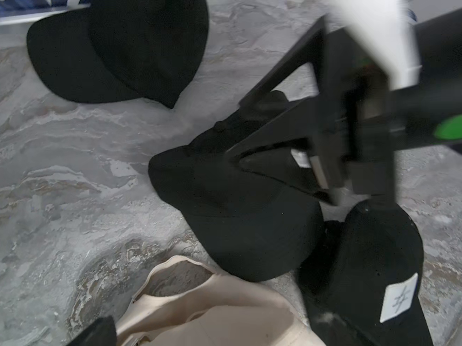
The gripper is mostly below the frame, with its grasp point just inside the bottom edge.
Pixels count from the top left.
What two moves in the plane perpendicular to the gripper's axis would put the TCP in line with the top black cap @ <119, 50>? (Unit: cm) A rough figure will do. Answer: Left by 13cm, up by 11cm
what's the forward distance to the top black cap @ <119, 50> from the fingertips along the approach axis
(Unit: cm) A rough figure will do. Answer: Around 28cm
